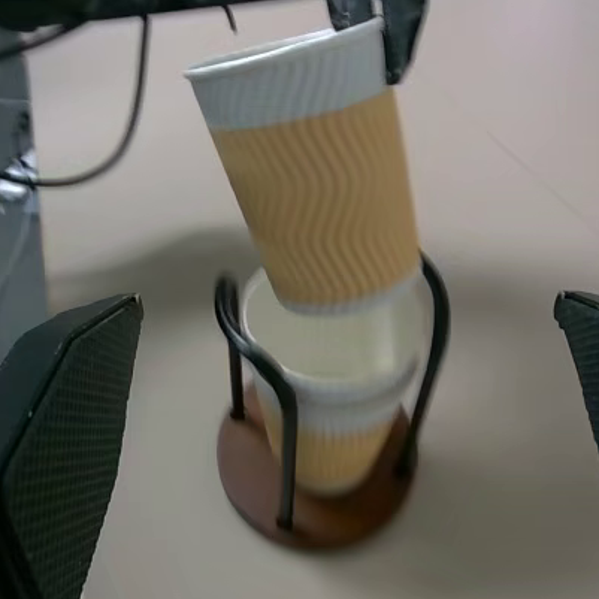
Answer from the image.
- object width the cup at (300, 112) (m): 0.06
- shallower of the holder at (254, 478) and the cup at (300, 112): cup
